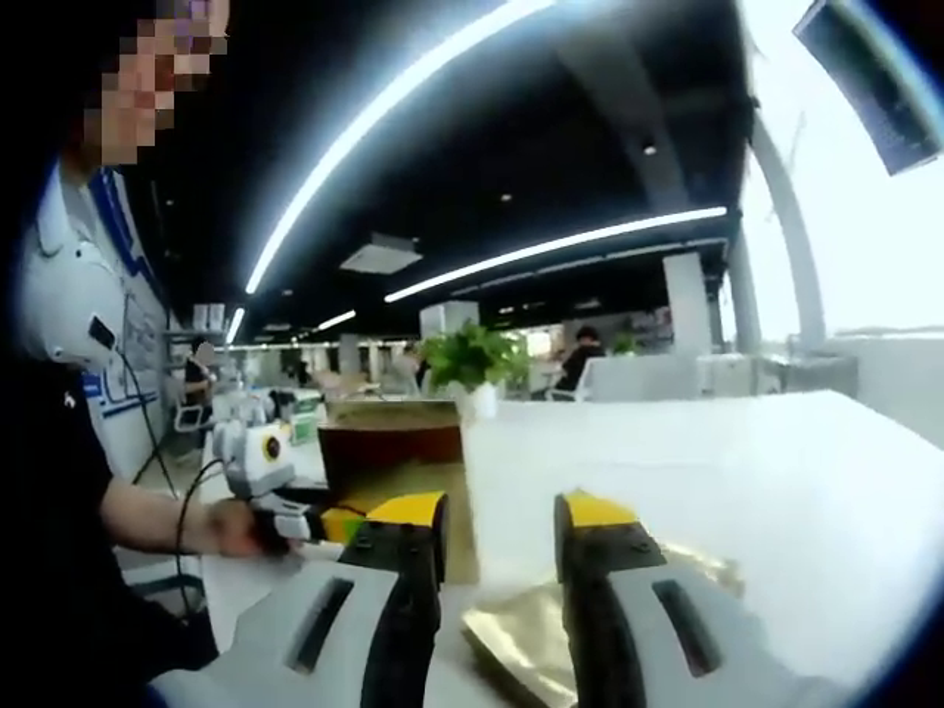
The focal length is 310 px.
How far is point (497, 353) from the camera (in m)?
0.993
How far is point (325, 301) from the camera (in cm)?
510.3
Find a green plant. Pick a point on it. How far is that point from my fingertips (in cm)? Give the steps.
Where the fingertips would meet: at (522, 482), depth ≈ 12.8 cm
Green plant: at (474, 354), depth ≈ 97.0 cm
Forward = object depth − fingertip depth = 97.0 − 12.8 = 84.2 cm
Right of the fingertips ≈ -8.1 cm
Down from the fingertips ≈ -5.5 cm
Straight-line distance = √(forward² + right² + down²) = √(84.2² + (-8.1)² + (-5.5)²) = 84.8 cm
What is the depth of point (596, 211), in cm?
352.5
